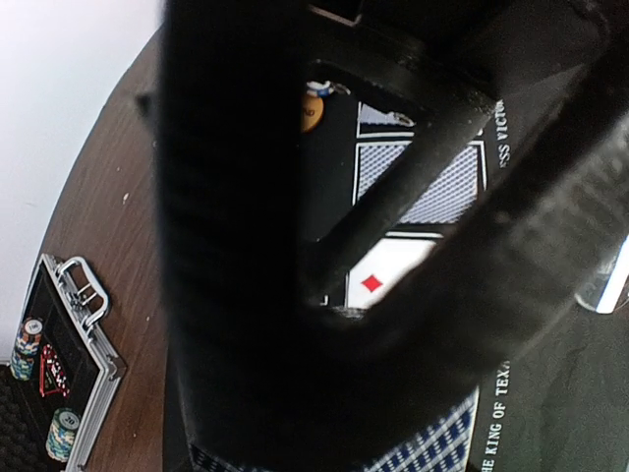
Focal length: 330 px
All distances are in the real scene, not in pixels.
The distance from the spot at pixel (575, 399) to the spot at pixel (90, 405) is 17 inches.
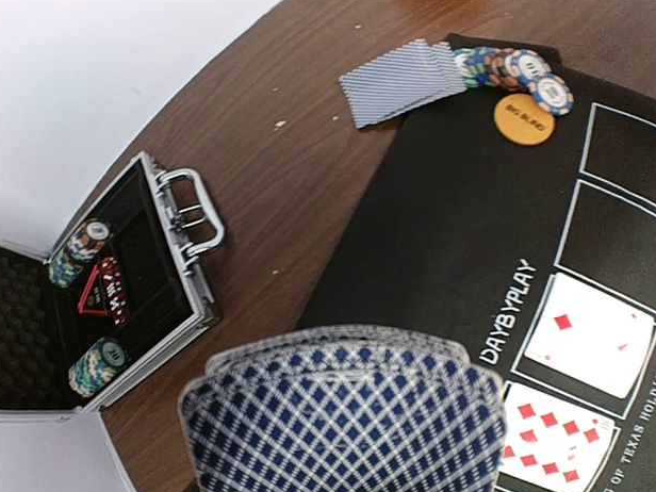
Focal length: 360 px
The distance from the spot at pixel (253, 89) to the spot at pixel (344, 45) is 4 inches.
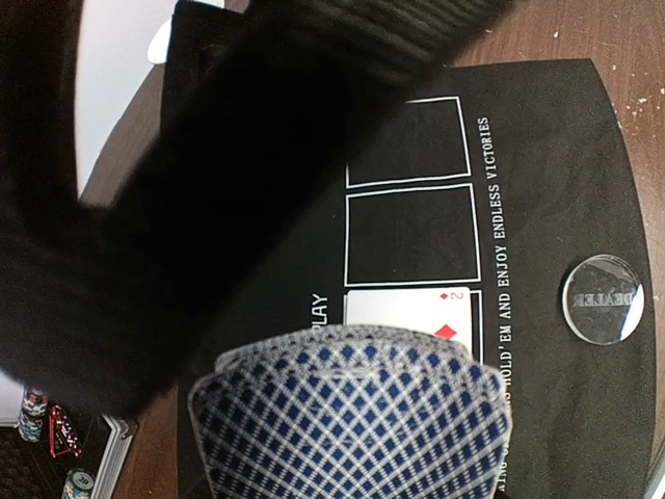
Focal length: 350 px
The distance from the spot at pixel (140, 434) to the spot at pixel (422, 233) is 13 inches.
